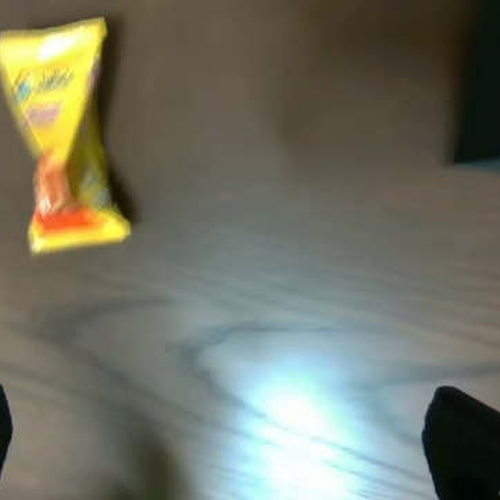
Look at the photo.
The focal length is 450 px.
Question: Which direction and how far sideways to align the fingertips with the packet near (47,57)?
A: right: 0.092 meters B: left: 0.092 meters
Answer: B

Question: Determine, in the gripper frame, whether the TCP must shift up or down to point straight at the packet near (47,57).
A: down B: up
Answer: B

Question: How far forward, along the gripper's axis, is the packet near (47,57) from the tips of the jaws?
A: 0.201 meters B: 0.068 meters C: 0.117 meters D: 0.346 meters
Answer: A

